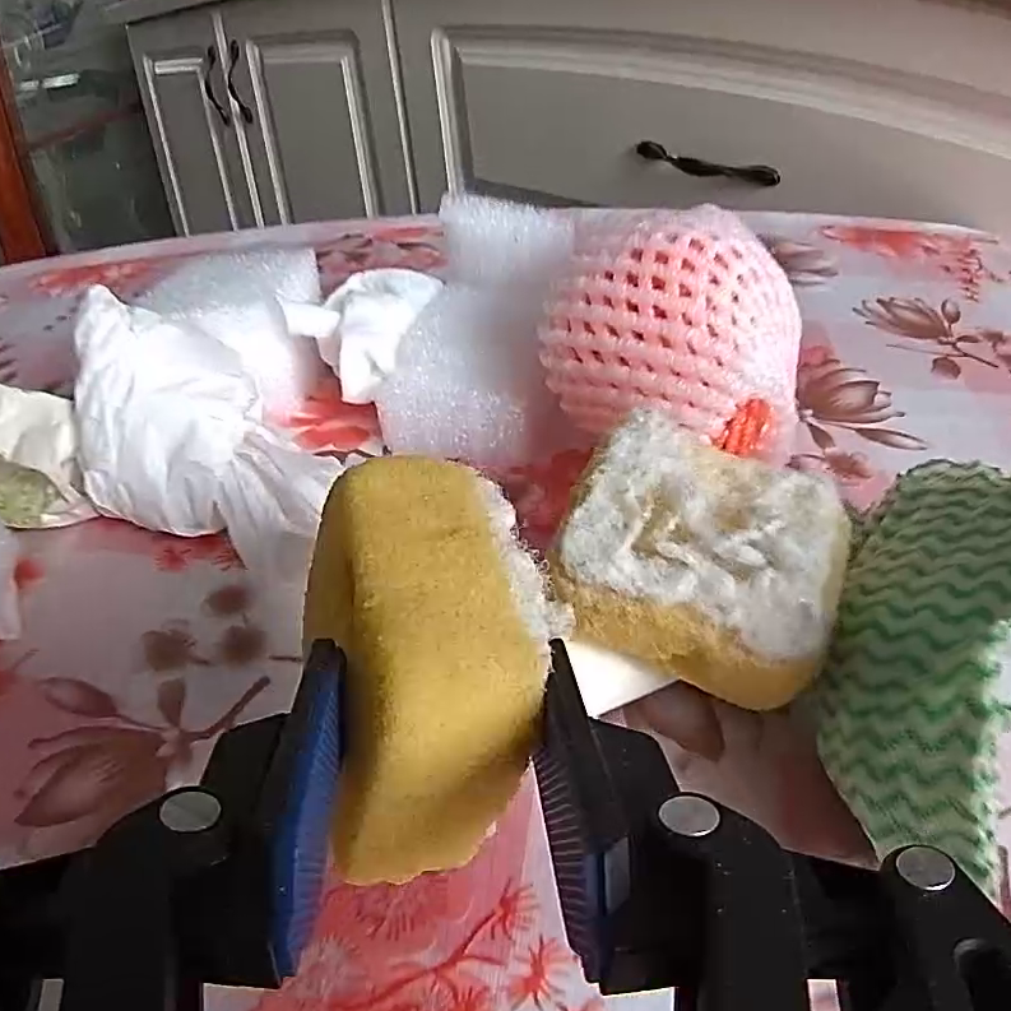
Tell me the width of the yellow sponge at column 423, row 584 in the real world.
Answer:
2.9 cm
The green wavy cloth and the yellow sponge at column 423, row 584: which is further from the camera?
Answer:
The green wavy cloth
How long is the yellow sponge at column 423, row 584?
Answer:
7.1 cm
